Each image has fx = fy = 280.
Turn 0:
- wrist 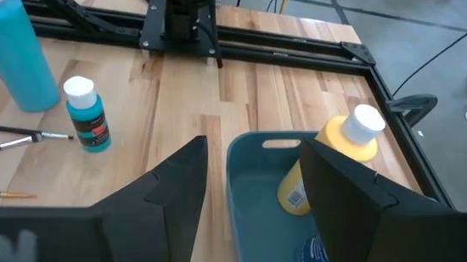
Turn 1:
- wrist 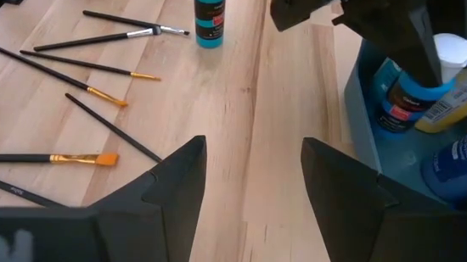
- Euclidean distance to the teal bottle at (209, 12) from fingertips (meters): 0.225
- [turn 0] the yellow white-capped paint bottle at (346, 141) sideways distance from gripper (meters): right 0.085
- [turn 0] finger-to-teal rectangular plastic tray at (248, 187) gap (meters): 0.239
